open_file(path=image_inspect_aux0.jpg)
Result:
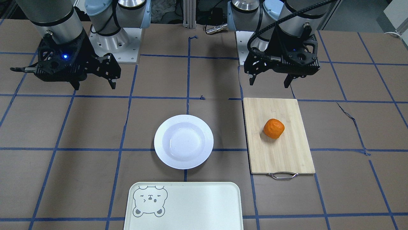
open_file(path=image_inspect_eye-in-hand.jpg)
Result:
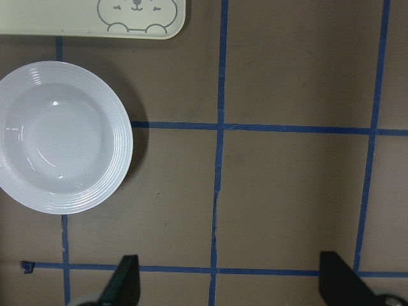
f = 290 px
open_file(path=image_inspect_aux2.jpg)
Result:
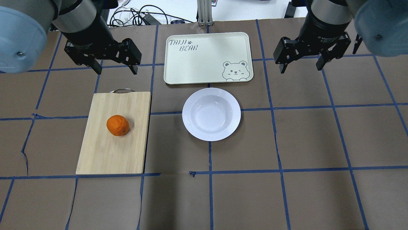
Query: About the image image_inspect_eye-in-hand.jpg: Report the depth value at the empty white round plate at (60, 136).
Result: 45cm
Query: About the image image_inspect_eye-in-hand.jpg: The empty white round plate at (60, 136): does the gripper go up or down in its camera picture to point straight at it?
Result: Up
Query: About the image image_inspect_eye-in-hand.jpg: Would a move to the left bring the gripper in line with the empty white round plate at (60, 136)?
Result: Yes
